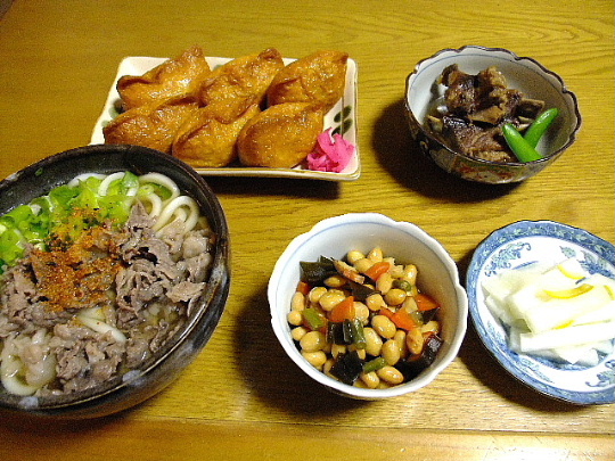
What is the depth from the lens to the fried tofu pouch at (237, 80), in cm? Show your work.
Opposite edges: (199, 93), (284, 66)
Actual size parallel to the image plane ≈ 7.8 cm
Size in the image = sqrt((284 - 199)^2 + (93 - 66)^2) = 89 px
Focal length ≈ 490 px
Depth = focal length * actual size / size in the image = 490 * 7.8 / 89 = 42.9 cm
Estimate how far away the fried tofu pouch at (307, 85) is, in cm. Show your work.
Opposite edges: (269, 85), (344, 85)
Actual size parallel to the image plane ≈ 6.6 cm
Size in the image = 344 - 269 = 75 px
Depth = focal length * actual size / size in the image = 490 * 6.6 / 75 = 43.1 cm
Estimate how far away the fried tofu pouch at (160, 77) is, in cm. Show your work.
Opposite edges: (120, 99), (208, 63)
Actual size parallel to the image plane ≈ 8.4 cm
Size in the image = sqrt((208 - 120)^2 + (99 - 63)^2) = 95 px
Depth = focal length * actual size / size in the image = 490 * 8.4 / 95 = 43.3 cm
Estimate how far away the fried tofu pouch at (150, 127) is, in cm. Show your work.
Opposite edges: (103, 130), (197, 107)
Actual size parallel to the image plane ≈ 7.8 cm
Size in the image = sqrt((197 - 103)^2 + (130 - 107)^2) = 97 px
Depth = focal length * actual size / size in the image = 490 * 7.8 / 97 = 39.4 cm
